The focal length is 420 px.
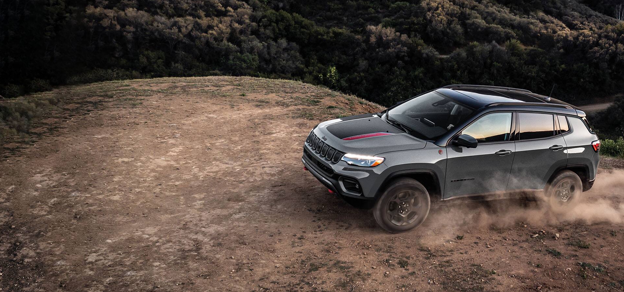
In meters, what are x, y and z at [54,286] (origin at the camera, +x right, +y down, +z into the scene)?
(-2.87, 1.57, 4.74)

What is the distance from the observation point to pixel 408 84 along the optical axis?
42477 mm

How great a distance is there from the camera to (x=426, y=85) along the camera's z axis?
4304 cm

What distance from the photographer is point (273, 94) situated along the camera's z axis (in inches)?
643

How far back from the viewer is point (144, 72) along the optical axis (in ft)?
124

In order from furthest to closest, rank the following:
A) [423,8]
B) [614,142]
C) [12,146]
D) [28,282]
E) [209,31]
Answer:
[423,8] > [209,31] > [614,142] > [12,146] > [28,282]

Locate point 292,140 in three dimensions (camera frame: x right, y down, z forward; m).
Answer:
(-0.48, -0.14, 10.68)

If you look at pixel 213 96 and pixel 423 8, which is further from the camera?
pixel 423 8

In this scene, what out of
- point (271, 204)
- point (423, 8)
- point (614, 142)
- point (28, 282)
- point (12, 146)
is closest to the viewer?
point (28, 282)

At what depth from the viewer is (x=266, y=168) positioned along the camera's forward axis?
8.73m

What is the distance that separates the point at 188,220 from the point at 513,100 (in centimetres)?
530

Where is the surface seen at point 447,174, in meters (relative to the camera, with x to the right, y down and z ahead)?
(1.92, 0.40, 6.02)

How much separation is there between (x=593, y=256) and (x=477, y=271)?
1.83m

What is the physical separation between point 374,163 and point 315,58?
138 feet

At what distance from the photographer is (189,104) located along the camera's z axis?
1404cm

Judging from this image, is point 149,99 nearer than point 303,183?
No

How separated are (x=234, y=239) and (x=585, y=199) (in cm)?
651

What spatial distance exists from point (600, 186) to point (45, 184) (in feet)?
35.0

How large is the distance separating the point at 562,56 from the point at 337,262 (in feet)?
158

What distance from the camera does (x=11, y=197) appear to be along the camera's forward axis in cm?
689

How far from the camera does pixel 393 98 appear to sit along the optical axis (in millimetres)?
41069

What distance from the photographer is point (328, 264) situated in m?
5.34

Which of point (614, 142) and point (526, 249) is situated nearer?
point (526, 249)
